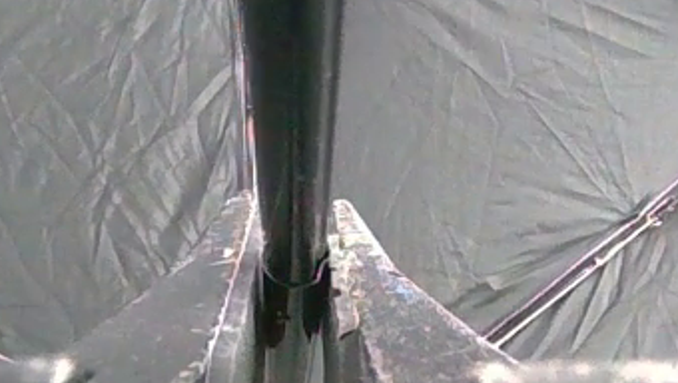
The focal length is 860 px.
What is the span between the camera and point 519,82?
477 millimetres

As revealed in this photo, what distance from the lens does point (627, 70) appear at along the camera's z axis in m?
0.48

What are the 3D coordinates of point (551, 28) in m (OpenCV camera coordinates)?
(0.118, -0.091, 0.479)

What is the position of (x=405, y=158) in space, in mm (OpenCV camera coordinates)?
(35, -18, 463)

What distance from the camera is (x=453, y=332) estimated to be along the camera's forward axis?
8.9 cm

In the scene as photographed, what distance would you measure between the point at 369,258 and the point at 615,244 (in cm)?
37.7

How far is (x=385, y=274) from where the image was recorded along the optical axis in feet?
0.35

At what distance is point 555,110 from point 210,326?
41.3 cm

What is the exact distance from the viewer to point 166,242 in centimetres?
43.7

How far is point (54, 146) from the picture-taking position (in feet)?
1.49

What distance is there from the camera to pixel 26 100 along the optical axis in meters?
0.46

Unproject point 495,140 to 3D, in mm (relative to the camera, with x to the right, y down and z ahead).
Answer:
(85, -29, 472)

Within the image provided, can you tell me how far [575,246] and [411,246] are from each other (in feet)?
0.28

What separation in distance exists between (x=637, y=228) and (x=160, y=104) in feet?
0.86

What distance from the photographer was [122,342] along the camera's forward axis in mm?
85

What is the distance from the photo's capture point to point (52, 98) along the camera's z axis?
459 millimetres
